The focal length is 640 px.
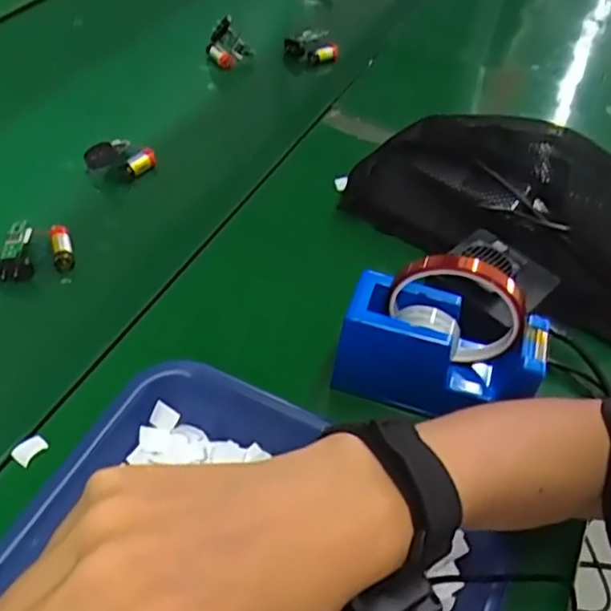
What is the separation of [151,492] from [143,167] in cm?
45.4

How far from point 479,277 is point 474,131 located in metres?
0.208

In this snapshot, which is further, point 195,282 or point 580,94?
point 580,94

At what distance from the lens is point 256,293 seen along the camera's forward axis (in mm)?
687

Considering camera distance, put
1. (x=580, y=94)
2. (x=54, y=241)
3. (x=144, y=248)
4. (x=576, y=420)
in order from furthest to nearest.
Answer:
(x=580, y=94) > (x=144, y=248) > (x=54, y=241) > (x=576, y=420)

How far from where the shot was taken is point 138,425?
0.403 metres

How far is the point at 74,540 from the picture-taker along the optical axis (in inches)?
7.20

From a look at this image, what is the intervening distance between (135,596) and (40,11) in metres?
0.768

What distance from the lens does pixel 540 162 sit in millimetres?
557

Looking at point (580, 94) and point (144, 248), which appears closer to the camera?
point (144, 248)

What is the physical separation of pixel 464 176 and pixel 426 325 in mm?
195

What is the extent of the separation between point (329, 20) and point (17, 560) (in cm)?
86.5

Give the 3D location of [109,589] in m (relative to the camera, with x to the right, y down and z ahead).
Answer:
(-0.050, 0.072, 0.162)

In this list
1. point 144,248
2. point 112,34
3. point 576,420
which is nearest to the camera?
point 576,420

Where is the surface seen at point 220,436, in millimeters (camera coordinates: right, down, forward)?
(-57, 87, 423)

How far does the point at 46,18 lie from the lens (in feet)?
2.457

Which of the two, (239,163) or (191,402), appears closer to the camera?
(191,402)

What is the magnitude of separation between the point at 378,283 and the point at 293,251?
242mm

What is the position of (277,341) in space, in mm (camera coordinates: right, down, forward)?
(-31, 39, 703)

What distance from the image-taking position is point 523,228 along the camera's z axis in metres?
0.493

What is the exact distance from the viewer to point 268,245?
66.1 centimetres

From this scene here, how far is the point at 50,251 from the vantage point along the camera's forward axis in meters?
0.511

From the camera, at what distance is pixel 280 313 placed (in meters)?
0.696
